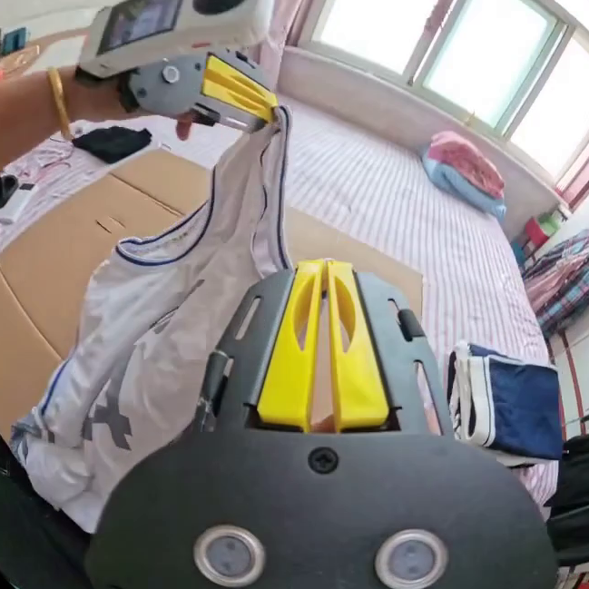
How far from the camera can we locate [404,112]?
5.454 ft

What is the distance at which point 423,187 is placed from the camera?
56.95 inches

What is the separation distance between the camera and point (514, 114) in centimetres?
140.9

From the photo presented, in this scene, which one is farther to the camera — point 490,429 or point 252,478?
point 490,429

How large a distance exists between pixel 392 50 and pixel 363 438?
108.24 inches

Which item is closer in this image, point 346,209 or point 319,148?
point 346,209

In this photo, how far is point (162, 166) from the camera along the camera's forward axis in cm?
90.1

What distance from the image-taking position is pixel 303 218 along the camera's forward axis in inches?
36.04

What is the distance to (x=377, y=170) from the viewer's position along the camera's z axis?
139.2 centimetres

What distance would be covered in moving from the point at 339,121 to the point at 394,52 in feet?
2.969

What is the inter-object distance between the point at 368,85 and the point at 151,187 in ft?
6.265

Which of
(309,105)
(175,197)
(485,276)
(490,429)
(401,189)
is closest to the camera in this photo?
(490,429)

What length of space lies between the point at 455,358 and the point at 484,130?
228.1 cm

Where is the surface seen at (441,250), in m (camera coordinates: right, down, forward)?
(0.710, -0.206, 1.090)

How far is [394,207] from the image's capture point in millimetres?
1189

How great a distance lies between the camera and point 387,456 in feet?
0.157

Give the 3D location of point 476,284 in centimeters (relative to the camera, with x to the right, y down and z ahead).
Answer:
(84.2, -2.9, 99.9)

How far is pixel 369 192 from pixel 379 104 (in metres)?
1.207

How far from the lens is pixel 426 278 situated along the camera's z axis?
36.68 inches

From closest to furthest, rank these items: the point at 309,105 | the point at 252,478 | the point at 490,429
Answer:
the point at 252,478
the point at 490,429
the point at 309,105

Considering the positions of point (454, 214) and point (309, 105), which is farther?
point (309, 105)

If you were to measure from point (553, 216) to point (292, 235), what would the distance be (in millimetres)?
2688

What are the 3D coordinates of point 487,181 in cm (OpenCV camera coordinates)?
(142.6, -81.2, 141.8)
